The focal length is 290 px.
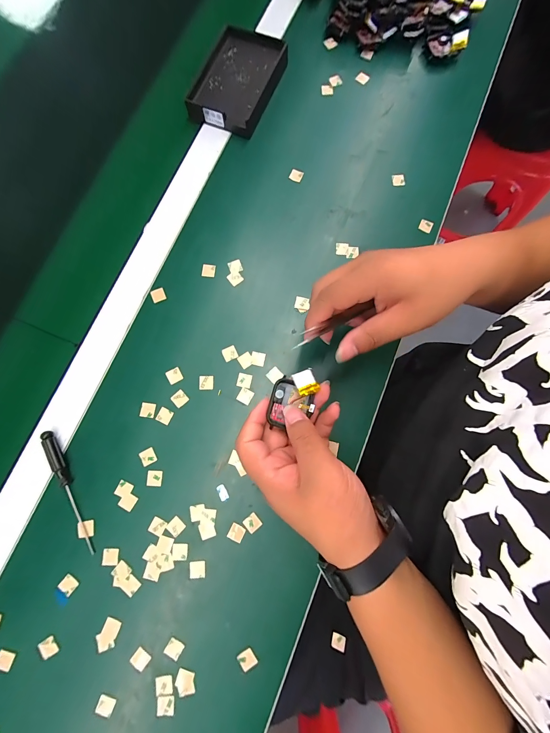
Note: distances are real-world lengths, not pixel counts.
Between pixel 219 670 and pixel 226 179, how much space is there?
544mm

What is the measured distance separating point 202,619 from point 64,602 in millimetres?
138

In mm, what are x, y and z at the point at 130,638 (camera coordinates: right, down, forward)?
(-142, 268, 285)

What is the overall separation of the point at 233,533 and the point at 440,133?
573 mm

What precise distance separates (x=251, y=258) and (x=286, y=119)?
8.19 inches

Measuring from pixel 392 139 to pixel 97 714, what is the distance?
2.345ft

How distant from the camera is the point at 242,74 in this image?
0.38 meters

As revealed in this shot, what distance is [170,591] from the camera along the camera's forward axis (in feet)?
0.96

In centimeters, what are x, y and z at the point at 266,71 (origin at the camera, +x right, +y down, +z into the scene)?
(-1.2, -39.2, 38.5)

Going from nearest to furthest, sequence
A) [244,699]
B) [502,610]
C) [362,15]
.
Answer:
[502,610] < [244,699] < [362,15]

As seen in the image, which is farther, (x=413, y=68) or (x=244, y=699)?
(x=413, y=68)

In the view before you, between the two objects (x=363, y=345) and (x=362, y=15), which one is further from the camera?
(x=362, y=15)

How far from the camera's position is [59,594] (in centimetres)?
29.0

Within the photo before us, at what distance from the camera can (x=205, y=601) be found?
0.947 ft

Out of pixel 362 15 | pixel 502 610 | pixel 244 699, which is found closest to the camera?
pixel 502 610

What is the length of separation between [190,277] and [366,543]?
1.051ft

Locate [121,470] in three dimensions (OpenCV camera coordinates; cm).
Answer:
(-16.4, 11.1, 30.9)

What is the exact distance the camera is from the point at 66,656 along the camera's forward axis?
28.0 cm

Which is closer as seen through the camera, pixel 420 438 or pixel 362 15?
pixel 420 438

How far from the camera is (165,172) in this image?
161.6 cm

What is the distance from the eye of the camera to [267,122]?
0.39 metres

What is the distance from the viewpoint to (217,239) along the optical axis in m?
0.36

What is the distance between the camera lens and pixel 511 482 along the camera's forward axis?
7.15 inches
